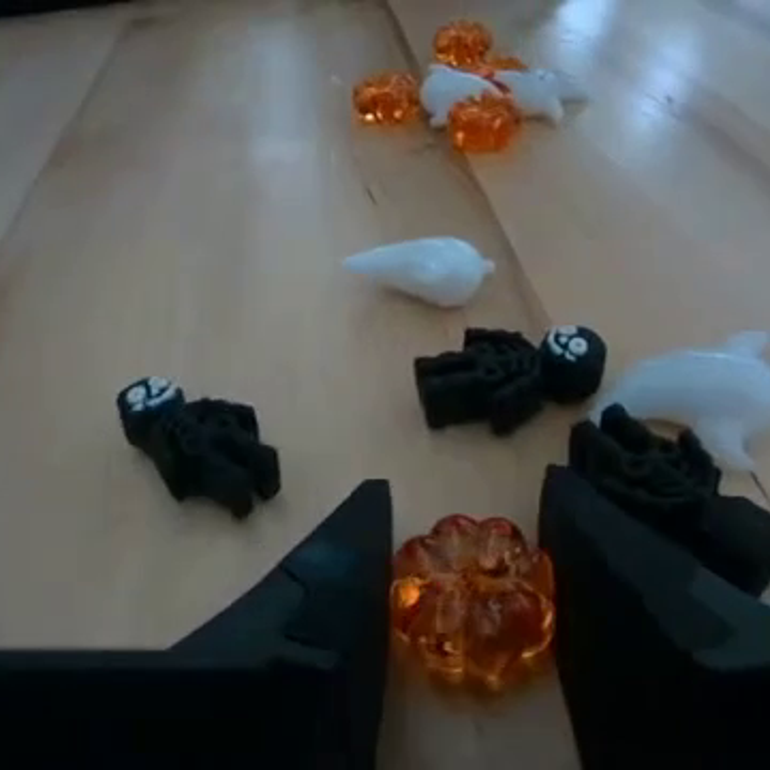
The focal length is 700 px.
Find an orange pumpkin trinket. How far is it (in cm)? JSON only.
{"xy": [473, 610], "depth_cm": 9.4}
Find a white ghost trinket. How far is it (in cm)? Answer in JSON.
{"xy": [700, 388], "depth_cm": 13.0}
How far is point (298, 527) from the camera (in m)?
0.125
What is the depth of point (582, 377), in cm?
13.7
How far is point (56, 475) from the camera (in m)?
0.137
